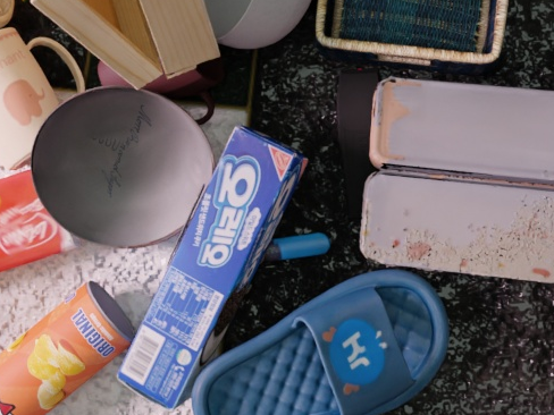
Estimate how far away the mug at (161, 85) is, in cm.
88.0
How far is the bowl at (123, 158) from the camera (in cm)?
86.3
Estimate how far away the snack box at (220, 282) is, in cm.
83.3
